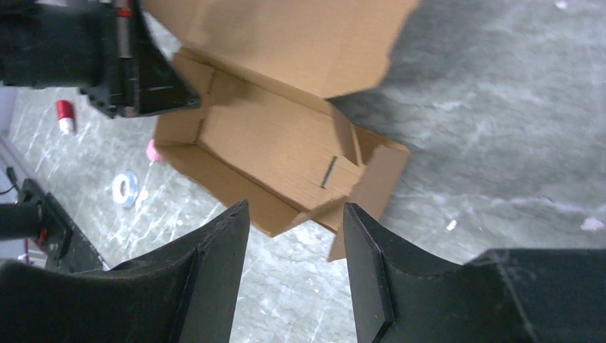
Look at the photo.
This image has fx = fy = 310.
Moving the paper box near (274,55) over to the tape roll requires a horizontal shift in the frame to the left.
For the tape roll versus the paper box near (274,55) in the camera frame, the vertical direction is down.
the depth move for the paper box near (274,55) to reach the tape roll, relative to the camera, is farther
